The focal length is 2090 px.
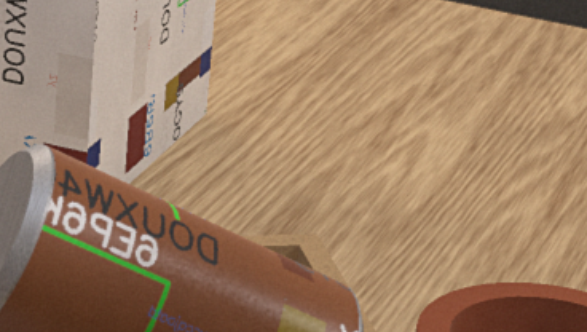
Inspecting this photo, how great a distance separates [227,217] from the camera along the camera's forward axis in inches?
38.28

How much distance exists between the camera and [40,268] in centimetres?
62.1

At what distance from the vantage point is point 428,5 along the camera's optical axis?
1.295m

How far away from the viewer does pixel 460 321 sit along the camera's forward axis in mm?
798

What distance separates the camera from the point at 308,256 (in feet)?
2.509

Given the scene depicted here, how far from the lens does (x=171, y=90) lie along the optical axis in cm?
102.7

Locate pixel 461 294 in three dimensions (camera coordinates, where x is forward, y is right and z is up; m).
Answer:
(0.809, 0.065, -0.050)

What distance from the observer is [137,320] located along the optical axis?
634 millimetres

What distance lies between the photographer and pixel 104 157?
956 millimetres

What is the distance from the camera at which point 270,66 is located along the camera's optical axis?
116.7 cm
